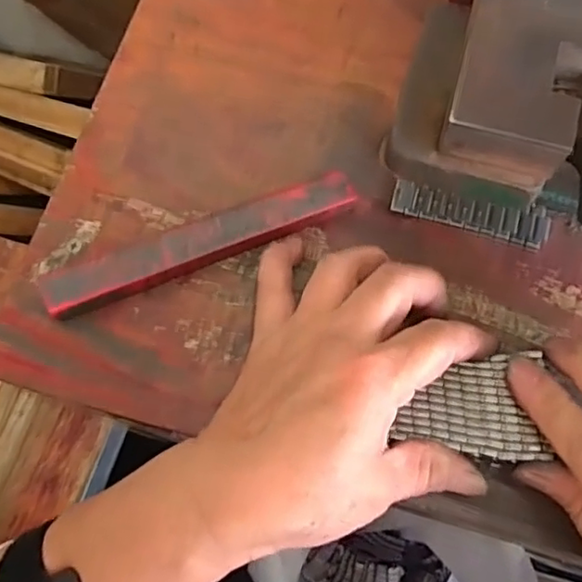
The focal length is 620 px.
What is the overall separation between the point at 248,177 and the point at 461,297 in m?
0.120

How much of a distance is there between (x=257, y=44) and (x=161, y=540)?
0.255 metres

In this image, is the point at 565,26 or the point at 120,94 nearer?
the point at 565,26

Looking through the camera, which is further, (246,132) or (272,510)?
(246,132)

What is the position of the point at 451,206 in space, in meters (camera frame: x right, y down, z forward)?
(0.078, -0.041, 0.302)

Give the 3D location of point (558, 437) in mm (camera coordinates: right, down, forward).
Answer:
(101, 56, 236)

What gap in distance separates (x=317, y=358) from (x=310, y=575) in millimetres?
742

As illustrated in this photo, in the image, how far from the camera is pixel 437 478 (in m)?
0.244

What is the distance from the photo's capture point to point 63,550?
225 millimetres

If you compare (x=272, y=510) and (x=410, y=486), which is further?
(x=410, y=486)

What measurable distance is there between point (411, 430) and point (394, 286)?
2.37 inches

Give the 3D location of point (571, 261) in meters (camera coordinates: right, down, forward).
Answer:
(0.133, -0.014, 0.295)

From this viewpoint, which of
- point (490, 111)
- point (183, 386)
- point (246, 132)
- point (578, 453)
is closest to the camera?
point (490, 111)

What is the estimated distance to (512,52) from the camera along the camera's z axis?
21.3 cm

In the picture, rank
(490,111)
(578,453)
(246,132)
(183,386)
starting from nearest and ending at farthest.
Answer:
(490,111)
(578,453)
(183,386)
(246,132)

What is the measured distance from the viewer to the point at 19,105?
53.2 centimetres

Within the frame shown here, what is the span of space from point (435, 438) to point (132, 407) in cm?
13.5

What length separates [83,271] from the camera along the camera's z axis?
0.288 meters

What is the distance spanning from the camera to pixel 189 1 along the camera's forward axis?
34.9 cm

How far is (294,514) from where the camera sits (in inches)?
8.22

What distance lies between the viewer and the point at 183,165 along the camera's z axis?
0.317 meters

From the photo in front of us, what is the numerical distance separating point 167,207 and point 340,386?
0.468 feet

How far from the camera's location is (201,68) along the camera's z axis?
335 millimetres
